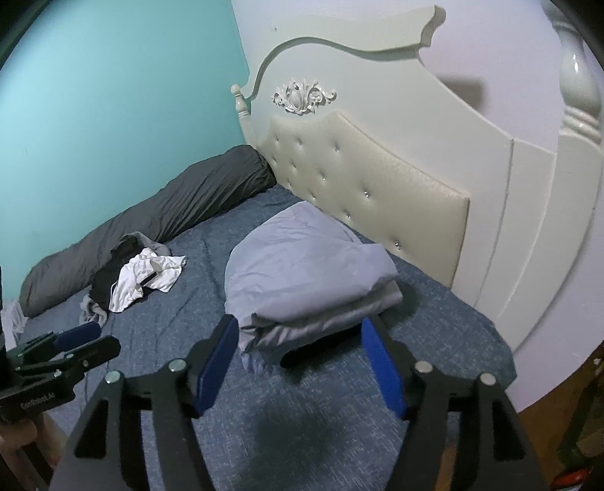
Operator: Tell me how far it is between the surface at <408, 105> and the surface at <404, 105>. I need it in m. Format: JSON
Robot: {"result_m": 0.010}
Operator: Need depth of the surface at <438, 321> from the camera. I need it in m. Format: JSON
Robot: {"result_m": 0.350}
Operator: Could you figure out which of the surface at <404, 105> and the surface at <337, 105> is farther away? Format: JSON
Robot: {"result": "surface at <337, 105>"}
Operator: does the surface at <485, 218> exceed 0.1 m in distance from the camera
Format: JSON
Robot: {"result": true}
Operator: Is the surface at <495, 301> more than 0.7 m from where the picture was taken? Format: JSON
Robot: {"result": false}
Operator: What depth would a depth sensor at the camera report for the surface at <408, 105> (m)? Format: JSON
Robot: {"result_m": 0.309}
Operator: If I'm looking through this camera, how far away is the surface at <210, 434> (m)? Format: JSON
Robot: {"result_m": 0.291}
